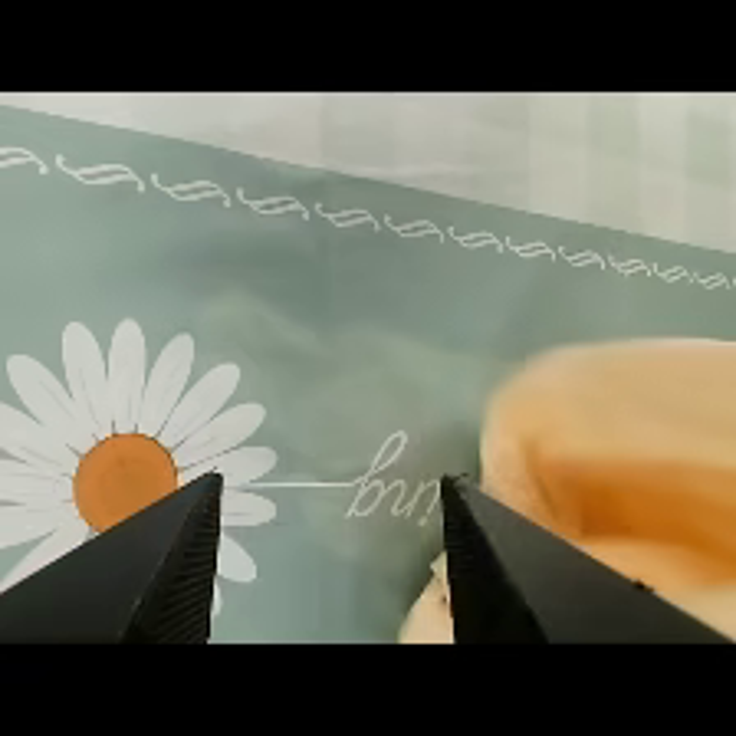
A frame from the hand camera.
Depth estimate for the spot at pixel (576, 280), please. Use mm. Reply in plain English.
The distance from the camera to the spot at pixel (576, 280) is 406 mm.

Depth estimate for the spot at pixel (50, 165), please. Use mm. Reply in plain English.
The distance from the camera to the spot at pixel (50, 165) is 280 mm.

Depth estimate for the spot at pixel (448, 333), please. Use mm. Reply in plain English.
The distance from the camera to the spot at pixel (448, 333) is 363 mm.

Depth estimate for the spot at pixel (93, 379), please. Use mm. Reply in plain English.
The distance from the camera to the spot at pixel (93, 379) is 283 mm.

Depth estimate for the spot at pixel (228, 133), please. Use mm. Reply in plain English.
The distance from the camera to the spot at pixel (228, 133) is 314 mm.

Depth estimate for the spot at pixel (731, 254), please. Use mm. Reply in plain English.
The distance from the camera to the spot at pixel (731, 254) is 468 mm.

